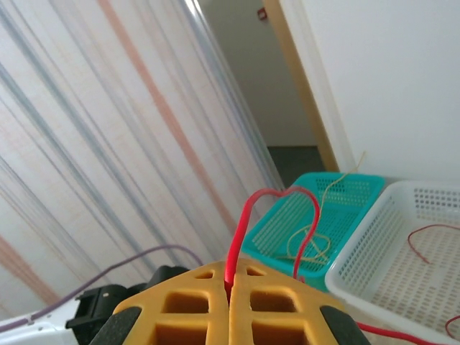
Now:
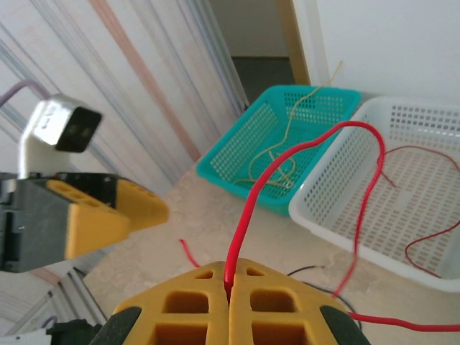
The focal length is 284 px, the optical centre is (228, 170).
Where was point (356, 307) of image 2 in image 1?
out of view
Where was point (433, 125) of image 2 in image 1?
[455, 205]
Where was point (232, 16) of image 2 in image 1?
[267, 113]
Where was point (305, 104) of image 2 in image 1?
[336, 188]
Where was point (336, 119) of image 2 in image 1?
[365, 201]
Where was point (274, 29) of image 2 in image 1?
[305, 122]
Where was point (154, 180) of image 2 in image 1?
[200, 257]
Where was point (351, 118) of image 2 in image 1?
[377, 200]
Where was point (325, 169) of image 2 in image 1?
[357, 244]
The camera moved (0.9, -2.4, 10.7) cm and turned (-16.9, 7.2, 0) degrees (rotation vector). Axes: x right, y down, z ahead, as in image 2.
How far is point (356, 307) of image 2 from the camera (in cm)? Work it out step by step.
Match in image 1: out of view, so can't triangulate
Depth: about 44.3 cm
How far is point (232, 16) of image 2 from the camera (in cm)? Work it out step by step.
Match in image 1: (267, 113)
Lens distortion: small
Corrected for the turn = (267, 113) rotated by (16.9, -7.2, 0) degrees = (233, 18)
Parallax in y = 18 - 16 = 2 px, too small to triangulate
Depth: about 276.6 cm
